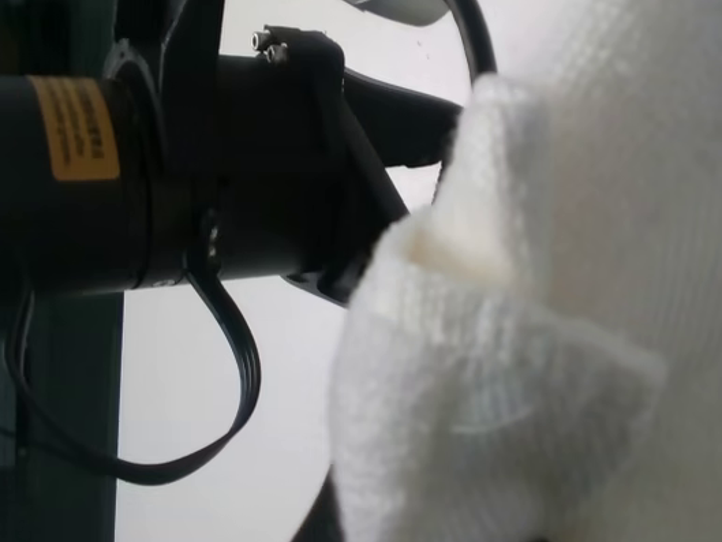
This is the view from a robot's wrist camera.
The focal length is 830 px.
distance from camera to the spot at (227, 408), in centimeters? Round it.
=> around 51 centimetres
please estimate depth for the spot at (427, 83)
Measure in centimeters. Round it.
=> around 33 centimetres
The spot at (4, 437) vs the spot at (277, 137): is the first one farther from the camera?
=> yes
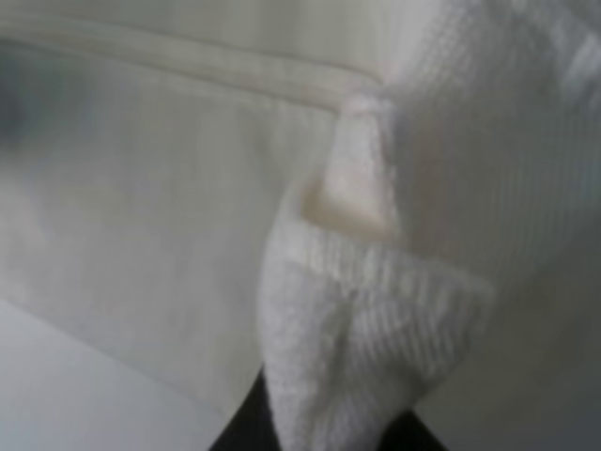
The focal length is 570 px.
distance from camera to the spot at (191, 367), in centimeters? Round it.
=> around 28 centimetres
please estimate depth for the spot at (213, 264)
Measure in centimeters. Round it.
=> around 25 centimetres
The spot at (266, 40) vs the spot at (87, 337): is the first one farther from the camera?
=> no
